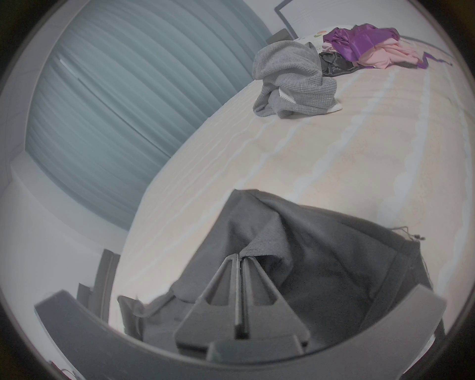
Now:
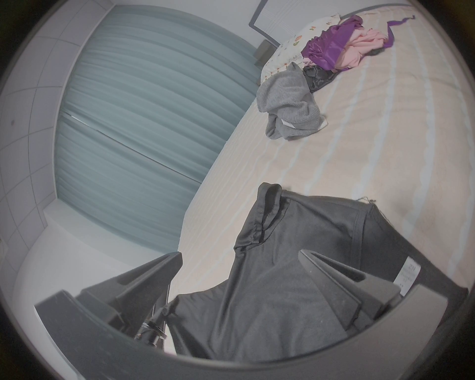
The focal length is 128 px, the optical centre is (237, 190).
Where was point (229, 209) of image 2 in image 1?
[184, 193]
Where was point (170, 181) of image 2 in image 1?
[139, 149]
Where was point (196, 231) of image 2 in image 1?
[148, 211]
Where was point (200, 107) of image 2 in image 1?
[191, 75]
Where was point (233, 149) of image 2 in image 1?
[212, 125]
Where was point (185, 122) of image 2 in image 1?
[170, 87]
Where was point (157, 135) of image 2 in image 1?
[136, 95]
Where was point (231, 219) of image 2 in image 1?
[182, 206]
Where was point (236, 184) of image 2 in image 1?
[201, 163]
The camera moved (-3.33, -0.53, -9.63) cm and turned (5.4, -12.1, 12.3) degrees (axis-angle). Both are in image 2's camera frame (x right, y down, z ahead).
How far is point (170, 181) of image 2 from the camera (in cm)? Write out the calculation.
In image 1: (139, 149)
Lens distortion: too large to triangulate
Depth by eye: about 147.0 cm
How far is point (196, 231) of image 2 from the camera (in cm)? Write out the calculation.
In image 1: (148, 211)
Lens distortion: too large to triangulate
Depth by eye: about 66.2 cm
